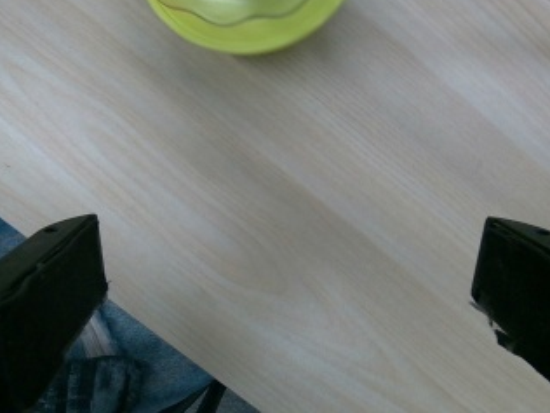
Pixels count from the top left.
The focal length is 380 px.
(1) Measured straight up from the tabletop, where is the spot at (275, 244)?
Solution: Around 0.0 cm.
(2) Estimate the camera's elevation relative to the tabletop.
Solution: Around 18.5 cm.
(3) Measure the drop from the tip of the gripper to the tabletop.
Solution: Around 7.5 cm.
